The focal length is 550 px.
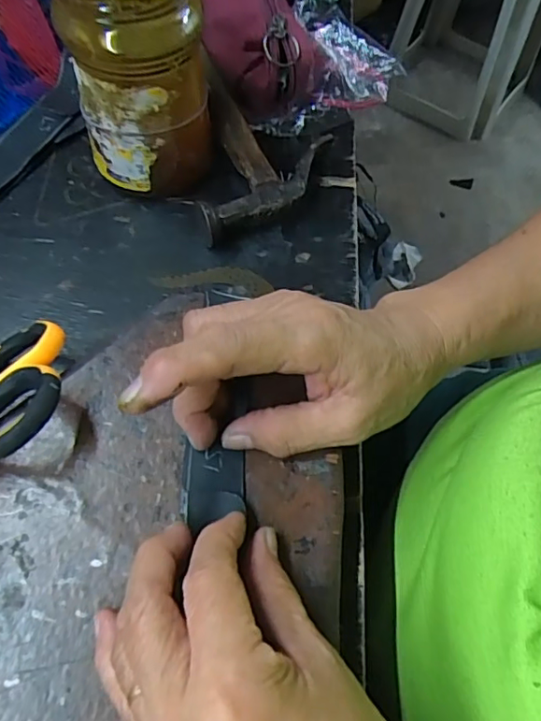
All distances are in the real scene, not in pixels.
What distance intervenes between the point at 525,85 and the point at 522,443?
1449 mm

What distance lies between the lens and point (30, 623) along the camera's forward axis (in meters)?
0.232

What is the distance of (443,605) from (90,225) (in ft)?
0.968

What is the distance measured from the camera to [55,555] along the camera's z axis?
0.244m

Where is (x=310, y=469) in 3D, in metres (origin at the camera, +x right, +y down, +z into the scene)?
(0.019, 0.052, 0.265)

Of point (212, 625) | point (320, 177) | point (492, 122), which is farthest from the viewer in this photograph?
point (492, 122)

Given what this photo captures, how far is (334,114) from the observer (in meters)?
0.391

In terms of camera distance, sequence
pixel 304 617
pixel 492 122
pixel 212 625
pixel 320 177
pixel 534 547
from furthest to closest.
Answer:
1. pixel 492 122
2. pixel 320 177
3. pixel 534 547
4. pixel 304 617
5. pixel 212 625

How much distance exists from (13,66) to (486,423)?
0.399 metres

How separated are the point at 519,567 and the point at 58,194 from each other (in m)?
0.341

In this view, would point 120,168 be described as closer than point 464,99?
Yes

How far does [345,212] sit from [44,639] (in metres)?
0.288

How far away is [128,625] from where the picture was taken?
18.8 cm

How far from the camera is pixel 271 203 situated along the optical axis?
0.338 meters

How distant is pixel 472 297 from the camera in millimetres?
288

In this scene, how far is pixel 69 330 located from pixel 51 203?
0.327 feet

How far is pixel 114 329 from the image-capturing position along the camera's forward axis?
318mm

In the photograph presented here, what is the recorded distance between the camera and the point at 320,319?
0.231 meters

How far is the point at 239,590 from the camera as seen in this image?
0.627ft

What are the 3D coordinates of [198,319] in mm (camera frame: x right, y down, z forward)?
(-33, -19, 254)

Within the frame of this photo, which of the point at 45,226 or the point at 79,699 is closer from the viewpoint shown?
the point at 79,699

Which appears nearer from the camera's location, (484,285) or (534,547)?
(534,547)

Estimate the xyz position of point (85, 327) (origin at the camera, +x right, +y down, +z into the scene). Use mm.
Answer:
(-106, -19, 317)
